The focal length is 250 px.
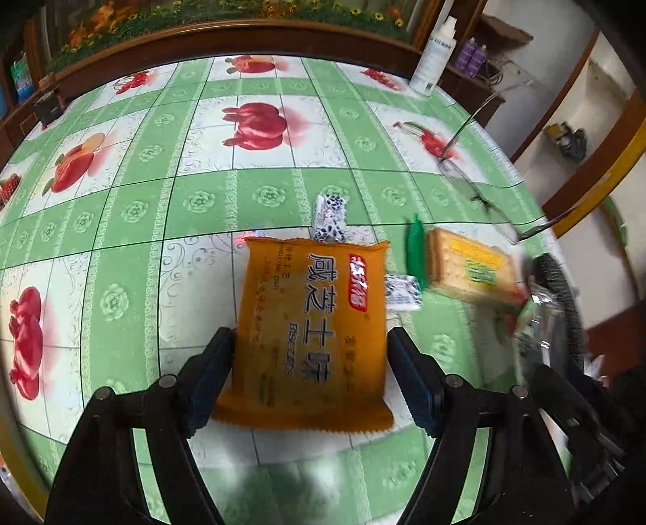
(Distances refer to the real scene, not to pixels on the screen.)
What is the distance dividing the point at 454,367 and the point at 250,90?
34.0 cm

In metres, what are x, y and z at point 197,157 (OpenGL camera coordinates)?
(-0.093, 0.088, -0.176)

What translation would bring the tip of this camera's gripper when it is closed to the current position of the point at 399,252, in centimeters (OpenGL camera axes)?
(6.2, 4.4, -3.6)

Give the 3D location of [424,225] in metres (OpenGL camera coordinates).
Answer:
(0.091, 0.031, -0.182)

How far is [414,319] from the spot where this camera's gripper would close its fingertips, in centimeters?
6.8

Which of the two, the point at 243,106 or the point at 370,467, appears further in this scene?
the point at 243,106

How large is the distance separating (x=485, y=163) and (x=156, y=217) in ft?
1.266

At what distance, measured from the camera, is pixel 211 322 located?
0.124 metres

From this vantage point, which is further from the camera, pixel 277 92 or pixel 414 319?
pixel 277 92

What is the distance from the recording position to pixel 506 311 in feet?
0.510

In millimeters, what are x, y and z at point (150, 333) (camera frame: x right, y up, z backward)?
(-89, -38, -114)

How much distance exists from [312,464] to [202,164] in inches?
8.50

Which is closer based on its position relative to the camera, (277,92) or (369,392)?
(369,392)

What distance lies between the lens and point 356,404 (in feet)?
0.302

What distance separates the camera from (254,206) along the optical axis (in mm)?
162

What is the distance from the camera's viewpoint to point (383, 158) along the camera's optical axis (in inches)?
8.41

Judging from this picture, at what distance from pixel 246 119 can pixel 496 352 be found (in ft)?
0.989

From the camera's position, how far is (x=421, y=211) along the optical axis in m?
0.190

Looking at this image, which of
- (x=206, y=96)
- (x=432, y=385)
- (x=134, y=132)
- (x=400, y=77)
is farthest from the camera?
(x=400, y=77)

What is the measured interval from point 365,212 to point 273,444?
0.161 m

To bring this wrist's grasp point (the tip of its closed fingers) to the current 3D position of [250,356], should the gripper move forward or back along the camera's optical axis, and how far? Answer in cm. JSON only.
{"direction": "back", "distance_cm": 2.9}

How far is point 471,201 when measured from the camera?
21.5cm

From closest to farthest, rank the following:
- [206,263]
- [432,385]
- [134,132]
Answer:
[432,385]
[206,263]
[134,132]

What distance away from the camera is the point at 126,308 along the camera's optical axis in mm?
116

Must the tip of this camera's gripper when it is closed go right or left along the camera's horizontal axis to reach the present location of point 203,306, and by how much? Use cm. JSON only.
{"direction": "left", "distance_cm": 5.9}

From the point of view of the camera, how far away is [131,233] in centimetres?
13.7

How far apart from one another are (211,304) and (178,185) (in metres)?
0.097
